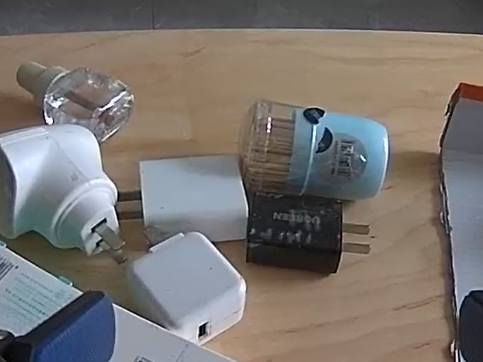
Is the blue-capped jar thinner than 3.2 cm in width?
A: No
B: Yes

A

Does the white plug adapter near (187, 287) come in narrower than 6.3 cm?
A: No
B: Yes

B

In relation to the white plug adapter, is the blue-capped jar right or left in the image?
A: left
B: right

B

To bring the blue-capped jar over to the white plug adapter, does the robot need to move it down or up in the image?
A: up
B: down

B

